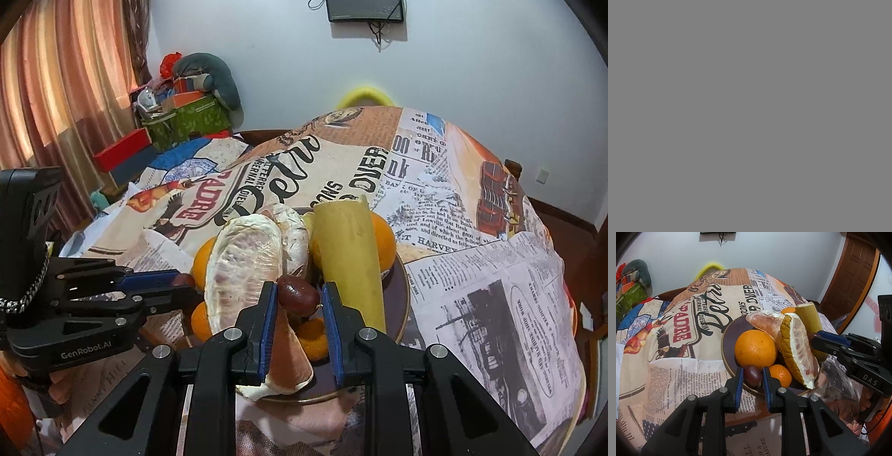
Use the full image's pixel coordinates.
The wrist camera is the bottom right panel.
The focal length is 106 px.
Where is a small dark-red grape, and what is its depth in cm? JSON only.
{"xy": [752, 376], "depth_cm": 11.2}
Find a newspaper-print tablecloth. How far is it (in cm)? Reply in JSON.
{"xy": [676, 369], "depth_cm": 12.2}
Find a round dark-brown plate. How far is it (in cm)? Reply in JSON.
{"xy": [727, 338], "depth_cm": 18.0}
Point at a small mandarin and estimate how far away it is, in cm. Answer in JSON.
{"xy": [781, 375], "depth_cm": 12.5}
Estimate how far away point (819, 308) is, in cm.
190.7
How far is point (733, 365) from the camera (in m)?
0.147
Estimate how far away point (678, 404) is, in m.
0.093
